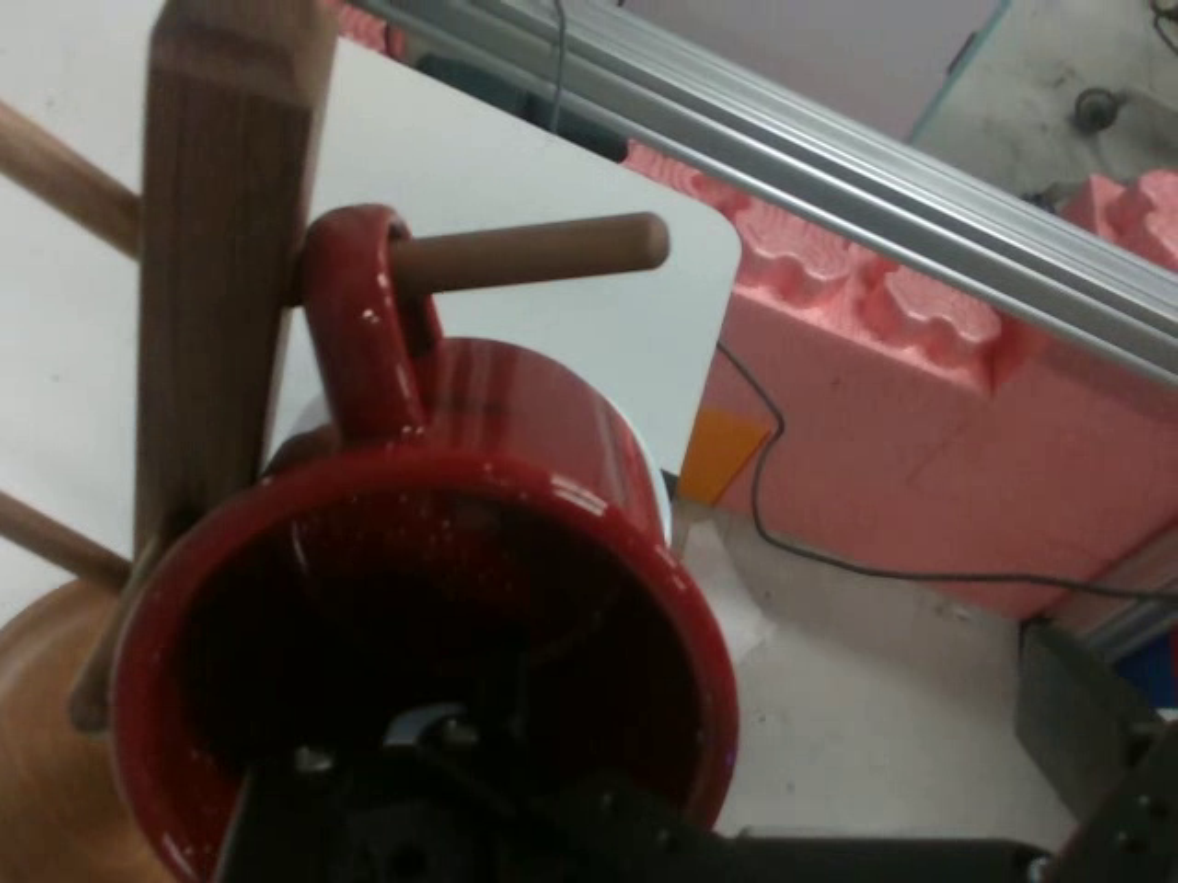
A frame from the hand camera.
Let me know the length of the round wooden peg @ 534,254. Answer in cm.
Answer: From one end to the other, the round wooden peg @ 534,254 is roughly 4.6 centimeters.
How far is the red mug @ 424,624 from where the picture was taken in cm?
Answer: The distance from the camera to the red mug @ 424,624 is 26.3 centimeters.
